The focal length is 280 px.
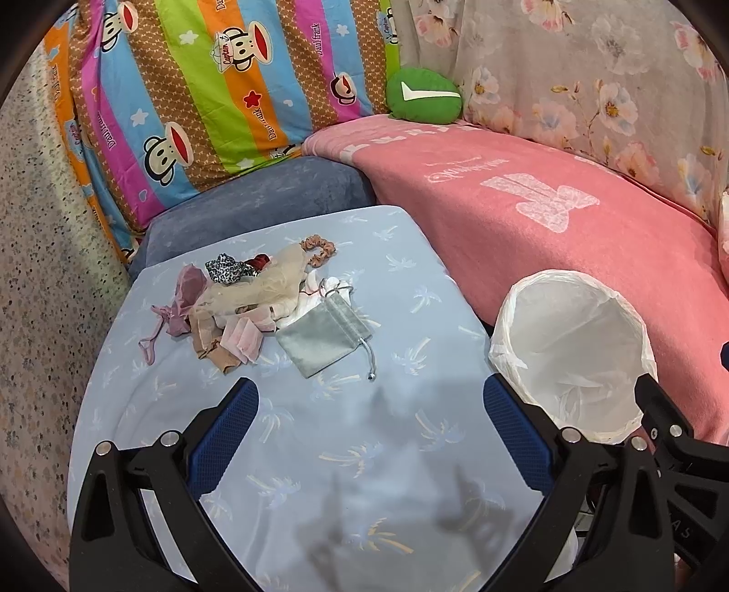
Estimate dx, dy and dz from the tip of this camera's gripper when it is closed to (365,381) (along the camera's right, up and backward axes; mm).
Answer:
(-5, -55, -160)

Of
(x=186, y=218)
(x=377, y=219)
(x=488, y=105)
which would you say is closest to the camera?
(x=377, y=219)

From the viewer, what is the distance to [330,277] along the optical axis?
42.0 cm

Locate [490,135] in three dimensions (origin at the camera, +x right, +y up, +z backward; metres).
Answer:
(0.449, 0.609, -0.854)

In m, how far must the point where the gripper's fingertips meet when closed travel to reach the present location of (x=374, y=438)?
0.152

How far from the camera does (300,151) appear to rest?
1.038 metres

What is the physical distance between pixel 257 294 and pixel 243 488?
227 mm

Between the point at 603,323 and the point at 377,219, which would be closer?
the point at 603,323

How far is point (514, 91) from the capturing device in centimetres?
76.2

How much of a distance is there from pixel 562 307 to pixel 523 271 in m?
0.097

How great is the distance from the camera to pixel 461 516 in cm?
17.8

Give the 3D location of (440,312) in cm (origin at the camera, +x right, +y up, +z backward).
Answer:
(8.9, -1.9, -35.1)

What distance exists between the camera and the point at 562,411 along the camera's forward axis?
42.2cm

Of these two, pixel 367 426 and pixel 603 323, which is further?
pixel 603 323

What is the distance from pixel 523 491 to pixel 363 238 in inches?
17.56

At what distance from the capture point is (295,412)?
0.886 feet

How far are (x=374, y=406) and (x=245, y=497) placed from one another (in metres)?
0.165

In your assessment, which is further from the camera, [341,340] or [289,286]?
[289,286]

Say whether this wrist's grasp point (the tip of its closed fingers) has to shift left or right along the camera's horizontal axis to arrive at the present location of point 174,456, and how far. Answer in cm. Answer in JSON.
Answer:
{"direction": "left", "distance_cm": 5.6}

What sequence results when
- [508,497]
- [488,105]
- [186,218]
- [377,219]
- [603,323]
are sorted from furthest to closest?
[488,105] → [186,218] → [377,219] → [603,323] → [508,497]

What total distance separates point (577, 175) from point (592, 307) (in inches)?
19.58

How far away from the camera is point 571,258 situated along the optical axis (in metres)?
0.352

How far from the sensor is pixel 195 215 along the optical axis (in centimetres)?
71.3

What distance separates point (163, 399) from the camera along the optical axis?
282mm

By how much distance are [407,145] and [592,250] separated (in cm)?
63.2

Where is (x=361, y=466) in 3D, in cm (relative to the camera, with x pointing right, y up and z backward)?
(-0.9, -15.5, -22.5)

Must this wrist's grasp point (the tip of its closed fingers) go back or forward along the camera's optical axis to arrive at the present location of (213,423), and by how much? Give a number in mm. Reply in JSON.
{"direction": "back", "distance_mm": 56}
